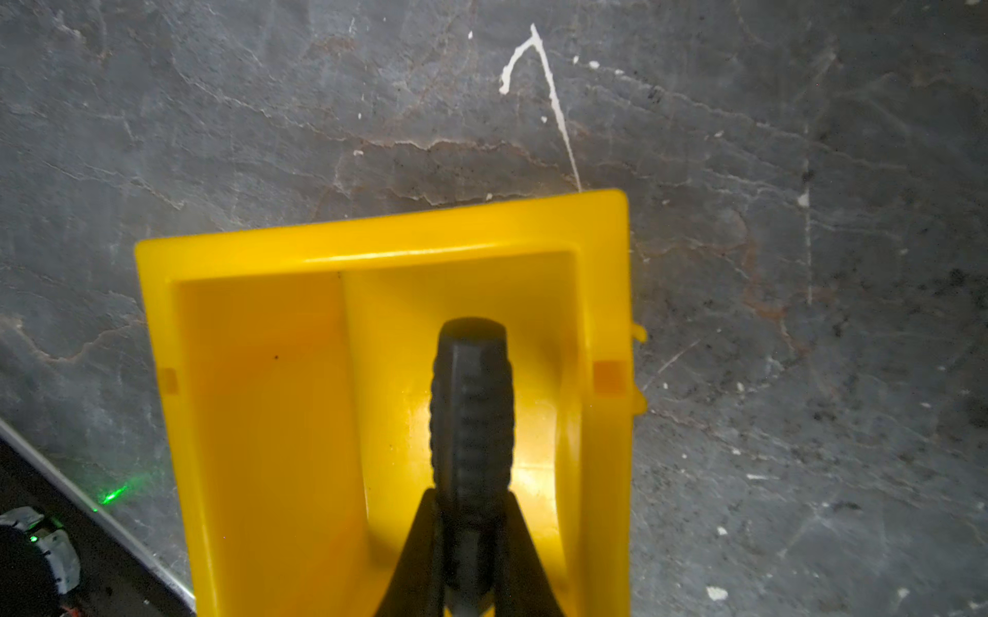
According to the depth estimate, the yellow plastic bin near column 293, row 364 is 13.5 cm from the camera.
